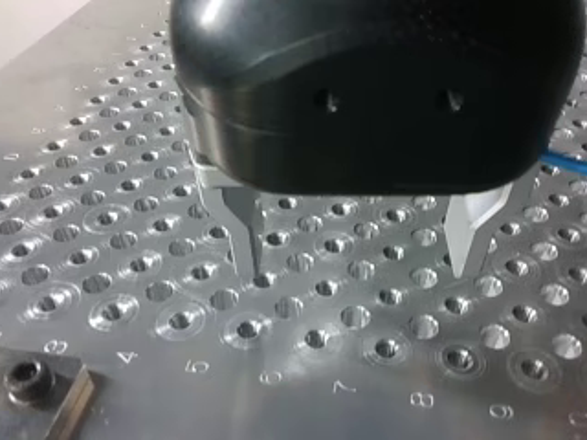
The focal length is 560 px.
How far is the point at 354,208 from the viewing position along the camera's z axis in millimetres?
203

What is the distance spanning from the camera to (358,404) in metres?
0.141

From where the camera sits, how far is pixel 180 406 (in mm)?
141

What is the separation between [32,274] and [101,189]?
4.4cm

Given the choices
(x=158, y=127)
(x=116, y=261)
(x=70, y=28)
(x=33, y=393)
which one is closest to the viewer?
(x=33, y=393)

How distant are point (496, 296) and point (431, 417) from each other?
0.163 feet

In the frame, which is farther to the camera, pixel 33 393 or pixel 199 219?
pixel 199 219

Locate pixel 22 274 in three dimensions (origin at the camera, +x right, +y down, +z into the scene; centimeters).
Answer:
(-8.4, 1.7, 17.8)

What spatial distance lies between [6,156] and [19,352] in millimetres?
108

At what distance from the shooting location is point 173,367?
0.493 feet

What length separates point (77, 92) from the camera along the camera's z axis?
0.270m

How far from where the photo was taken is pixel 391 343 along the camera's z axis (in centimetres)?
15.6

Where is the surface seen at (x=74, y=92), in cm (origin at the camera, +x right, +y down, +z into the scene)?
(-10.3, -6.0, 27.0)

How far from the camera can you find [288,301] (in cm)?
16.9

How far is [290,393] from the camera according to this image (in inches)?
5.67

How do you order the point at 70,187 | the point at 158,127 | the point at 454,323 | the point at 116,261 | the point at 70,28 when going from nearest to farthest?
1. the point at 454,323
2. the point at 116,261
3. the point at 70,187
4. the point at 158,127
5. the point at 70,28

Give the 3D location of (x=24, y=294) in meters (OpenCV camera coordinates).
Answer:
(-0.081, 0.022, 0.171)

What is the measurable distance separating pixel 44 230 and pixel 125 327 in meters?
0.056

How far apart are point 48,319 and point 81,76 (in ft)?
0.525

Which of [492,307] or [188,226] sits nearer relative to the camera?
[492,307]

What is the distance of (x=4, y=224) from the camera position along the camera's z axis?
197mm

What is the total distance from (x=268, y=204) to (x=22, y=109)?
131mm

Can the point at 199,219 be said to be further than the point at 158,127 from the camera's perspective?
No
